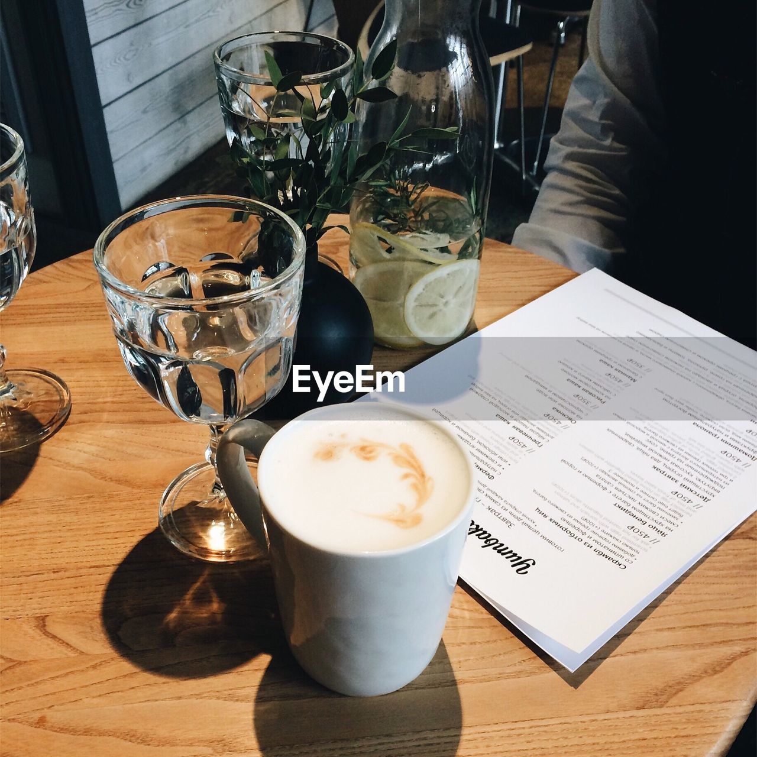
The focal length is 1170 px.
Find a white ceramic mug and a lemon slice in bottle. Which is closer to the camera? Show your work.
White ceramic mug: pixel (346, 587), depth: about 41.3 cm
Lemon slice in bottle: pixel (390, 298), depth: about 63.5 cm
Comparison: 41.3 < 63.5
Answer: white ceramic mug
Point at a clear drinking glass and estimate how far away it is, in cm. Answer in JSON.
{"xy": [203, 335], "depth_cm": 47.9}
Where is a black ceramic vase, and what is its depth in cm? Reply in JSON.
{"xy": [326, 337], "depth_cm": 58.5}
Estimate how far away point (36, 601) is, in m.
0.500
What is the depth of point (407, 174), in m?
0.623
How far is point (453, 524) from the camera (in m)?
0.414
